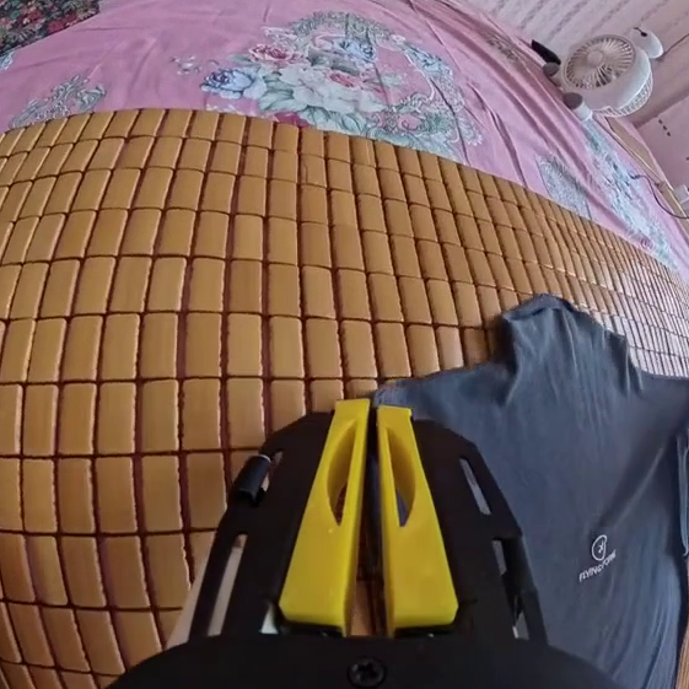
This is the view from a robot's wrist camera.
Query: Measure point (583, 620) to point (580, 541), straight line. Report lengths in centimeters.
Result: Around 8.0 cm.
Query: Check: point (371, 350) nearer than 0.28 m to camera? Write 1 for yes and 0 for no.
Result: 1
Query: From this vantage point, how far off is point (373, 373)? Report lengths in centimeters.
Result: Around 21.5 cm.
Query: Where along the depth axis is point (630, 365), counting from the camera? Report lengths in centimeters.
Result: Around 32.0 cm.
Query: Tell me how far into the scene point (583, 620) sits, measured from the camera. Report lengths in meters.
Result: Around 0.191 m.
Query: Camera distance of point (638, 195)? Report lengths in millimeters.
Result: Around 580 mm.
